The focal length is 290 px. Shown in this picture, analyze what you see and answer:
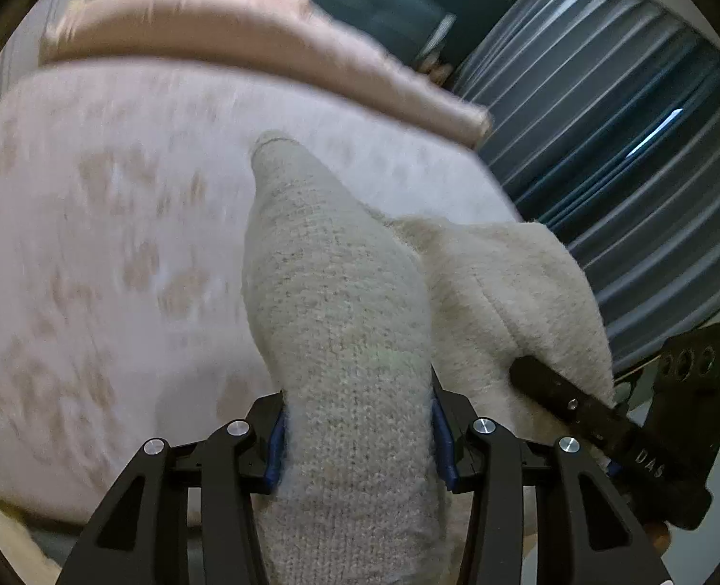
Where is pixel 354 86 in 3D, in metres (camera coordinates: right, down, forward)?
(-0.019, -0.629, 0.745)

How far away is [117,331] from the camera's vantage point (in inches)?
7.50

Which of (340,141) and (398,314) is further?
(340,141)

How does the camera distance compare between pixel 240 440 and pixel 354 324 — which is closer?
pixel 240 440

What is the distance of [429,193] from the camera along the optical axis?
68.6cm

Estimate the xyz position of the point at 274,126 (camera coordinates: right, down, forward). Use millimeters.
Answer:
(-167, -325, 496)

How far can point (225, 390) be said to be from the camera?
0.221 m

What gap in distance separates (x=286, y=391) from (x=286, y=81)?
2.849 feet

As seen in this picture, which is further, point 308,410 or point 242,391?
point 242,391

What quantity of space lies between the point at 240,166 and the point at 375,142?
42.2cm

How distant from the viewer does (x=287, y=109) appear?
22.06 inches

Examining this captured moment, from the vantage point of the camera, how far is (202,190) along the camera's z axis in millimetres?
330

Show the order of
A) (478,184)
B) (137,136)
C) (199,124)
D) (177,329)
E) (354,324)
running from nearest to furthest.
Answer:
(354,324) < (177,329) < (137,136) < (199,124) < (478,184)

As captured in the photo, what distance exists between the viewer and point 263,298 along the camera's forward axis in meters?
0.107

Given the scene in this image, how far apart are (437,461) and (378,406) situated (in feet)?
0.088

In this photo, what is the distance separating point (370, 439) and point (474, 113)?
1437mm

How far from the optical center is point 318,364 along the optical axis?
0.293 ft

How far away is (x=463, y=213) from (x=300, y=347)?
0.749 m

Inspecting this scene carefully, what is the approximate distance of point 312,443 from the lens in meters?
0.076

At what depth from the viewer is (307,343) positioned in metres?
0.093

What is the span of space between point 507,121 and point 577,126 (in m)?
0.473

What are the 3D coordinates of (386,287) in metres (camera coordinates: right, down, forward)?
(0.010, -0.002, 0.107)

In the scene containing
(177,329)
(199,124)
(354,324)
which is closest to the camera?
(354,324)
